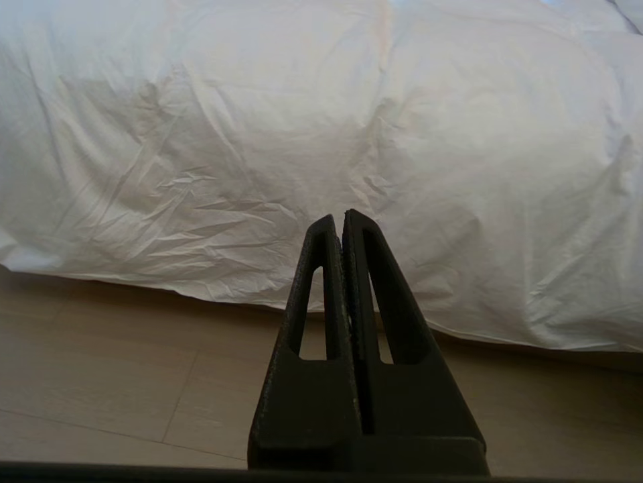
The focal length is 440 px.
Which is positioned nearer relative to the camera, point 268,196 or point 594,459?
point 268,196

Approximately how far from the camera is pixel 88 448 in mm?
760

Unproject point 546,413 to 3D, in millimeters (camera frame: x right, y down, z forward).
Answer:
(448, 344, 892)

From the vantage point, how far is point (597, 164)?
1.880ft

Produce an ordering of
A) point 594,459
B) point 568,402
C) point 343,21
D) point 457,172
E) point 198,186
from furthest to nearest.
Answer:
1. point 568,402
2. point 594,459
3. point 343,21
4. point 198,186
5. point 457,172

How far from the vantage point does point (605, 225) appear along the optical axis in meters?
0.596

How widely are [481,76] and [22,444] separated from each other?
963mm

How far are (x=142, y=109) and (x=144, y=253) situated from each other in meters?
0.228

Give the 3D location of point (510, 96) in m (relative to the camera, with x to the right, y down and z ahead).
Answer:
(0.250, -0.193, 0.599)

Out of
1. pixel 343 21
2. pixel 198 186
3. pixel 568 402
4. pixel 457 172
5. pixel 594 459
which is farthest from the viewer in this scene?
pixel 568 402

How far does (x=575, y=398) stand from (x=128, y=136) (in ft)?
3.198

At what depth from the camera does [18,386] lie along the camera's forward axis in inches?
32.53

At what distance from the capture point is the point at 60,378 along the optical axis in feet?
2.777

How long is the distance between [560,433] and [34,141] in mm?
1061

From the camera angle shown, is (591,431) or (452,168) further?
(591,431)

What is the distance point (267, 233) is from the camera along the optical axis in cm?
66.3

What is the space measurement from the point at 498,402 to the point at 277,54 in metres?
0.777

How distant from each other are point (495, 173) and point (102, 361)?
812 mm

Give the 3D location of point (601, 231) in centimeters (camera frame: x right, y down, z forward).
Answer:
(37.0, -1.4, 59.9)

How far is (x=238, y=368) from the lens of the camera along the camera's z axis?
2.954 ft

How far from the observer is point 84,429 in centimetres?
78.1

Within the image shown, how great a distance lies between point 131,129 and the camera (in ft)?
2.072

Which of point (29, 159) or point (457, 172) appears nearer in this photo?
point (457, 172)
